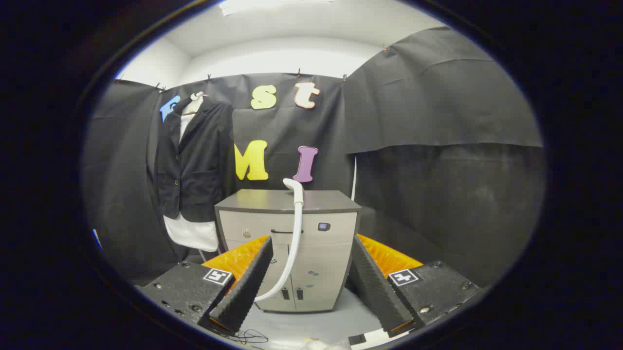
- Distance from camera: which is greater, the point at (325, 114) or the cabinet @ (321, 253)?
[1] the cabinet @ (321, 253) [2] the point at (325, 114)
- 2
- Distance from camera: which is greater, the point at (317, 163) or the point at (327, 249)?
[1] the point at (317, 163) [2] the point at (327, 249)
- 1
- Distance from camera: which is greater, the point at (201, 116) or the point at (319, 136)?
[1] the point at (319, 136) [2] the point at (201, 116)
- 1
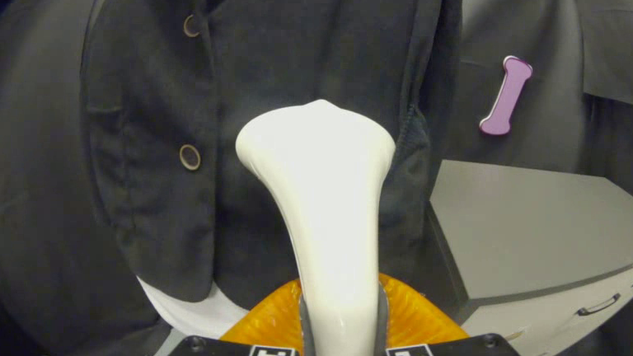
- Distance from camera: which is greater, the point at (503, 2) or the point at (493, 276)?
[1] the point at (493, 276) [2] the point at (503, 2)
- 2
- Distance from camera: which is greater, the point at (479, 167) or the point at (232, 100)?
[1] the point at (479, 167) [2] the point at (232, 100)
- 1
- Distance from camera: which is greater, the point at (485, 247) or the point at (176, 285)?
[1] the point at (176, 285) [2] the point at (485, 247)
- 1
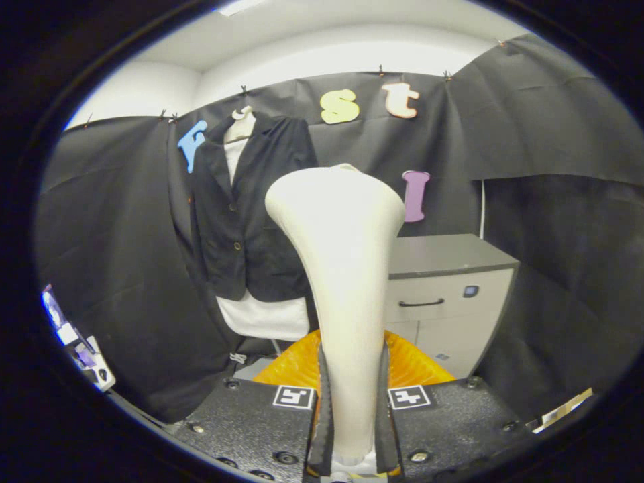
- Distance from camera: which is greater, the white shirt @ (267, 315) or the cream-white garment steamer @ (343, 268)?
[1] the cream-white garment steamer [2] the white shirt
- 2
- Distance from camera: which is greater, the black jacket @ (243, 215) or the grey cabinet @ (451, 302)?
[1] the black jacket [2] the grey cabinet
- 1
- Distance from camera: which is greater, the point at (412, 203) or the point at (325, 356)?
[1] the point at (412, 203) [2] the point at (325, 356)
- 1
